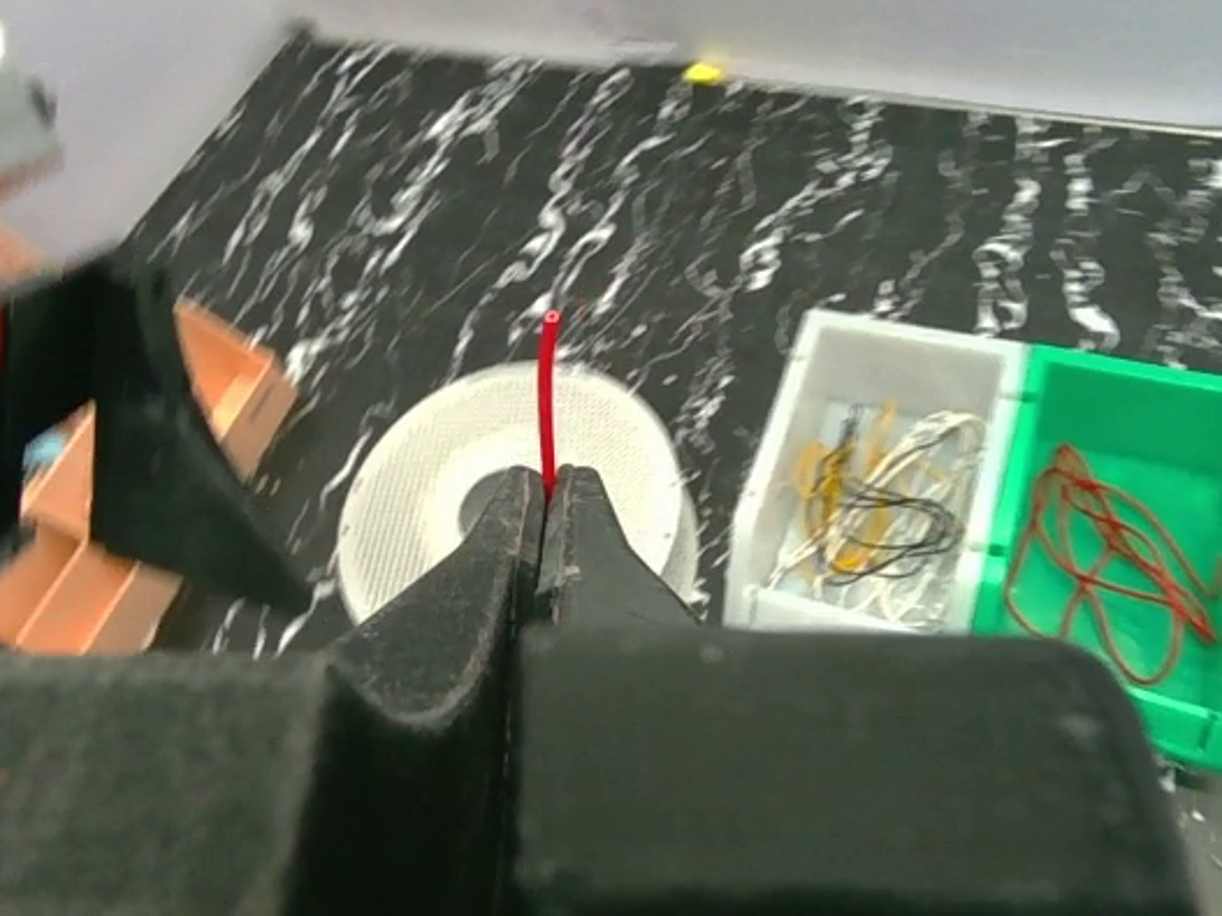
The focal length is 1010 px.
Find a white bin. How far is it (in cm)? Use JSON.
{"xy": [870, 365], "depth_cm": 57.8}
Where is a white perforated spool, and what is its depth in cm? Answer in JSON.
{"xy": [460, 439], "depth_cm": 59.9}
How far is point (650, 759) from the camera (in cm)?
3.1
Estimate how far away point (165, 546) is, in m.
0.32
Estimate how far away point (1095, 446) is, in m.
0.56
